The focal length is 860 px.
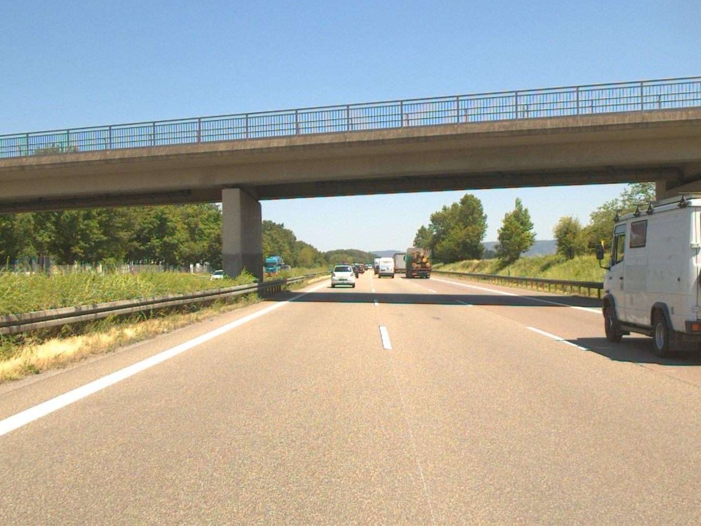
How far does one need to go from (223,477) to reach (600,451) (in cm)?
311

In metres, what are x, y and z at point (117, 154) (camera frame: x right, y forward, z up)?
(-10.89, 40.41, 4.84)

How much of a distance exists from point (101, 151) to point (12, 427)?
113 feet

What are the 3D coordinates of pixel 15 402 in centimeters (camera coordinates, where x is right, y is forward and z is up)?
(-384, 994, -152)

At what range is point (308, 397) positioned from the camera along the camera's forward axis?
1014 centimetres

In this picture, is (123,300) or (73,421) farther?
(123,300)

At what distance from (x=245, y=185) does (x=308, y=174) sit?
12.2 ft

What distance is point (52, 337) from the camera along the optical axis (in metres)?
16.5

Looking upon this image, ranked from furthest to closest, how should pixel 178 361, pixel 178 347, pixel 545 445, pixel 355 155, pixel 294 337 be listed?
pixel 355 155 > pixel 294 337 > pixel 178 347 > pixel 178 361 > pixel 545 445

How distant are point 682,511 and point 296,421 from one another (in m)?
4.12

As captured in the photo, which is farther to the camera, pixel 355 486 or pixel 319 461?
pixel 319 461

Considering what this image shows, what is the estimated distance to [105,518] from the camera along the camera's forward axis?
5354mm

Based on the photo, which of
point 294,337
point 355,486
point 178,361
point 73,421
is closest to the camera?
point 355,486

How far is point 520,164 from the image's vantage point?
36288mm

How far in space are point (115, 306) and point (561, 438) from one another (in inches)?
534

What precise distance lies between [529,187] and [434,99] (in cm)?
1017

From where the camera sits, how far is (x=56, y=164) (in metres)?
41.5

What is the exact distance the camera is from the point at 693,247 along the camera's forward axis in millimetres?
13515

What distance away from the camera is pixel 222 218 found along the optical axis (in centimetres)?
4090

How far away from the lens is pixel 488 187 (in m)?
43.6

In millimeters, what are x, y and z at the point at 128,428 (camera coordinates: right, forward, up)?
(-2135, 8316, -1516)

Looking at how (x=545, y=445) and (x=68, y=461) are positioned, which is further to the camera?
(x=545, y=445)

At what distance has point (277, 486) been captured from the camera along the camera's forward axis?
19.9 ft
